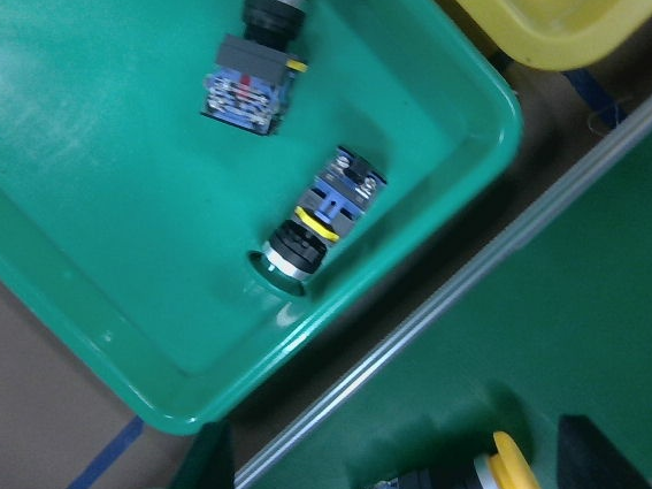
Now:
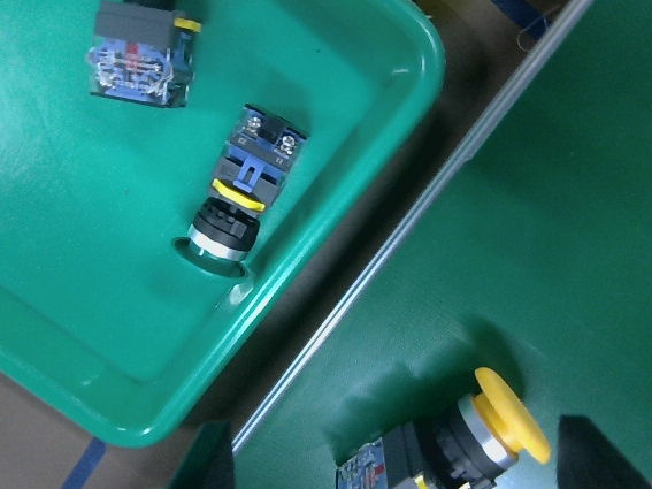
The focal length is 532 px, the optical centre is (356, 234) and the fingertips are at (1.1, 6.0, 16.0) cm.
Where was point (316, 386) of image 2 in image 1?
[349, 421]
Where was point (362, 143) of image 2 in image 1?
[433, 193]
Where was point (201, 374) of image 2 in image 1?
[249, 378]
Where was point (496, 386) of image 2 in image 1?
[511, 451]
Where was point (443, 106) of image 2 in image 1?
[513, 170]
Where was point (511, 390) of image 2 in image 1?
[522, 456]
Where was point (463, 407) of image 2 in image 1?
[478, 465]
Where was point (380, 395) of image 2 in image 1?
[401, 440]
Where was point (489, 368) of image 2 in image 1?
[506, 433]
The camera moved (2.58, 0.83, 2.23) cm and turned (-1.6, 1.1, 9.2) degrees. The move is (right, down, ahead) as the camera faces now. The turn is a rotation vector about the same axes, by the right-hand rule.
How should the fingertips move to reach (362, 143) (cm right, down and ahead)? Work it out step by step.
In image 1: (433, 193)
Lens distortion: small
Without the rotation = (433, 193) rotated by (1.6, -1.1, -9.2) degrees = (414, 167)
Disparity in x = 414 − 362 = 52 px
Pixels from centre = 414 − 356 = 58 px
Depth = (focal length × move right − pixels from centre × move ahead) / disparity = (532 × 2.58 − 58 × 2.23) / 52 = (1372.56 − 129.34) / 52 = 1243.22 / 52 = 23.9 cm
Right of the camera = (x − centre x) × depth / focal length = (362 − 356) × 23.9 / 532 = 0.3 cm
Down from the camera = (y − centre y) × depth / focal length = (143 − 234) × 23.9 / 532 = -4.1 cm
Offset = (right, down, depth) − fingertips = (0.3, -4.1, 23.9) − (1.1, 6.0, 16.0) = (-0.8, -10.1, 7.9) cm
Would closing now pinch that exact spot? no
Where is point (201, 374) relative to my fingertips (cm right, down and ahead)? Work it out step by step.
In image 1: (249, 378)
Lens distortion: small
Without the rotation = (249, 378) rotated by (1.6, -1.1, -9.2) degrees = (262, 379)
Disparity in x = 262 − 201 = 61 px
Pixels from centre = 262 − 356 = -94 px
Depth = (focal length × move right − pixels from centre × move ahead) / disparity = (532 × 2.58 − (-94) × 2.23) / 61 = (1372.56 − (-209.62)) / 61 = 1582.18 / 61 = 25.9 cm
Right of the camera = (x − centre x) × depth / focal length = (201 − 356) × 25.9 / 532 = -7.5 cm
Down from the camera = (y − centre y) × depth / focal length = (374 − 234) × 25.9 / 532 = 6.8 cm
Offset = (right, down, depth) − fingertips = (-7.5, 6.8, 25.9) − (1.1, 6.0, 16.0) = (-8.6, 0.8, 9.9) cm
Would closing now pinch that exact spot? no
